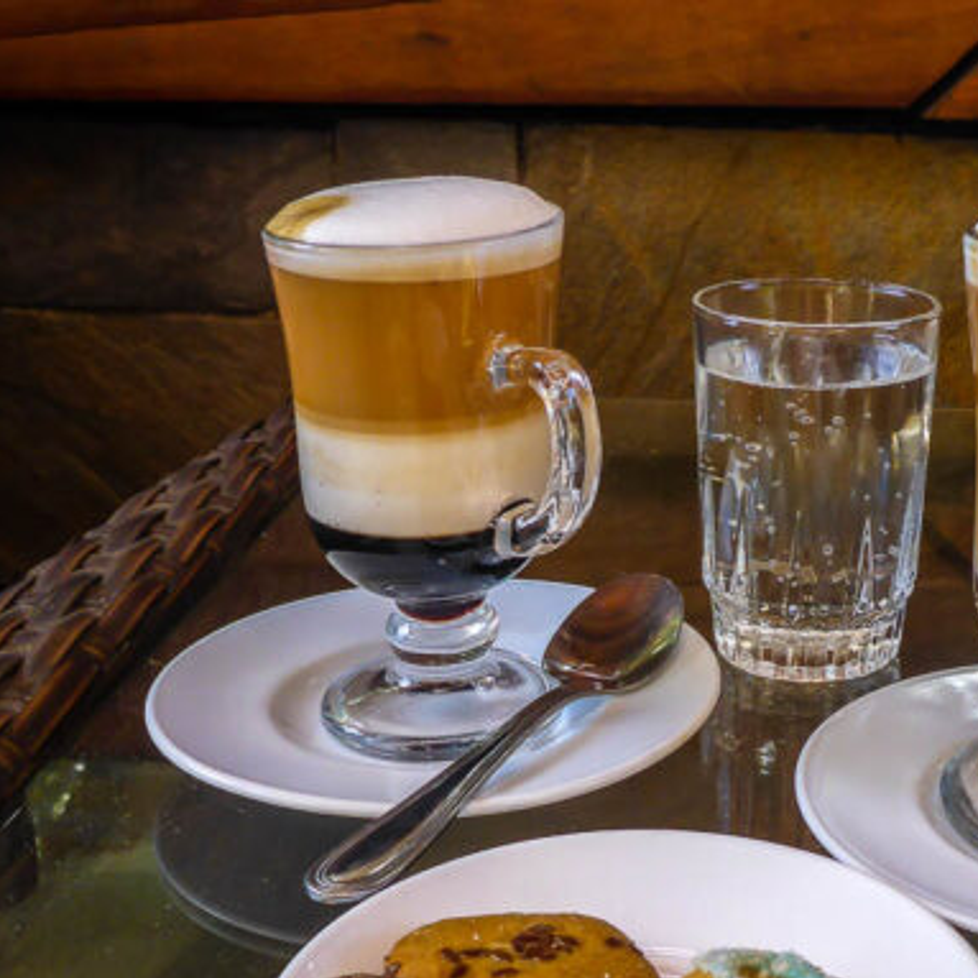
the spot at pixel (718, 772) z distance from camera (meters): 0.686
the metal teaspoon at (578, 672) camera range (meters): 0.709
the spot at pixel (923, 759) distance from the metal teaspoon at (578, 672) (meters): 0.090
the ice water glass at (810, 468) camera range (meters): 0.737
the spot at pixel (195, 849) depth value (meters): 0.651
